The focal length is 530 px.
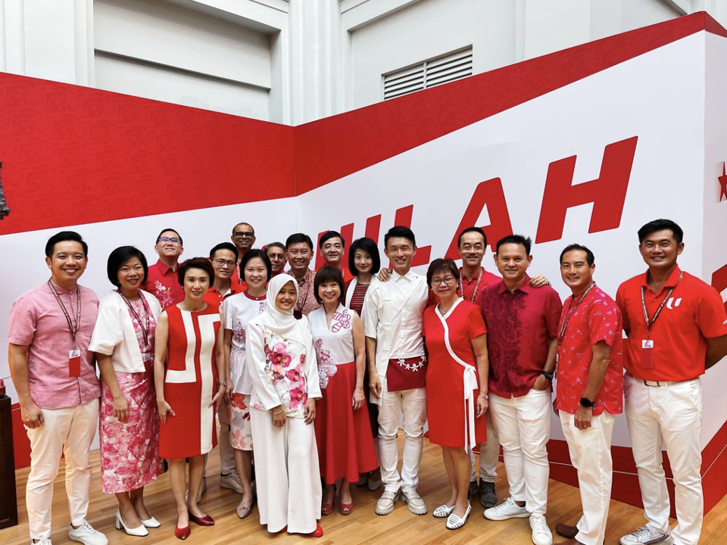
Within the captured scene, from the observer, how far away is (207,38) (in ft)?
19.9

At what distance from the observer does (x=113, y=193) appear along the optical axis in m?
4.15

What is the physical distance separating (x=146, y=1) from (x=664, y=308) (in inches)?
223

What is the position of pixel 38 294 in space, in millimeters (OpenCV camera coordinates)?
(-1537, 102, 2524)

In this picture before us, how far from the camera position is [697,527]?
2.40 meters

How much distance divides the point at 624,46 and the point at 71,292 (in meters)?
3.27

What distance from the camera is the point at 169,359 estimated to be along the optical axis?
268 centimetres

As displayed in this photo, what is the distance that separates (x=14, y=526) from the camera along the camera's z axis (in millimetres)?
2874

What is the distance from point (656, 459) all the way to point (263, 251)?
226cm

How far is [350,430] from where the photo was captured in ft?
9.39

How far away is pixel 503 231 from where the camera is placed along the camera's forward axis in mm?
3645

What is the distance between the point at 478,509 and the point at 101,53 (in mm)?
5326

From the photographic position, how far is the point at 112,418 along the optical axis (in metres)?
2.63

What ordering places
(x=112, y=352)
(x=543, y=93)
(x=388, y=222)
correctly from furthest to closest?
(x=388, y=222), (x=543, y=93), (x=112, y=352)

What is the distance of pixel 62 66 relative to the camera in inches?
188

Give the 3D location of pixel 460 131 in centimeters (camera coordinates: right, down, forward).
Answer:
(71, -103, 388)

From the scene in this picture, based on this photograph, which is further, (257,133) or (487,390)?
(257,133)

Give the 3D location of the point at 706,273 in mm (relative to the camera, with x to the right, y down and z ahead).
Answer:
(1809, 6, 2806)

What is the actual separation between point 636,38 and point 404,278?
6.19ft

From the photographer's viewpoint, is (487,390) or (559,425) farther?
(559,425)

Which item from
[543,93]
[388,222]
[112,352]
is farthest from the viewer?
[388,222]

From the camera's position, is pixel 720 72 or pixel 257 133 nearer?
pixel 720 72

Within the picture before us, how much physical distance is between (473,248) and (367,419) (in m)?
1.11
